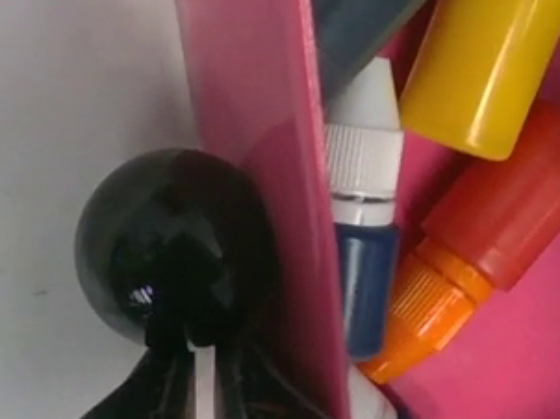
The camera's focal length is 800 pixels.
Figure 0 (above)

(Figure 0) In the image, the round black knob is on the left.
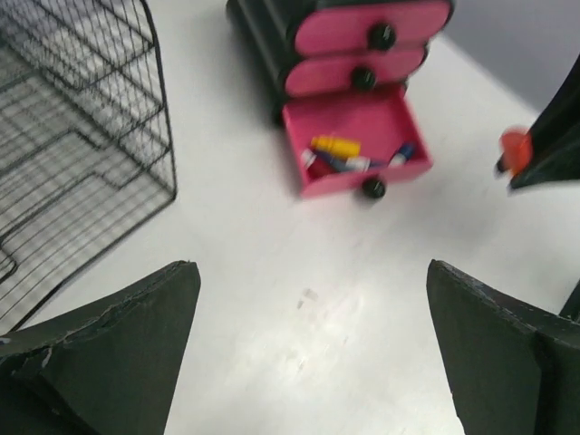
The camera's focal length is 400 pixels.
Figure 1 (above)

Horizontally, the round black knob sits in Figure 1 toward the right.
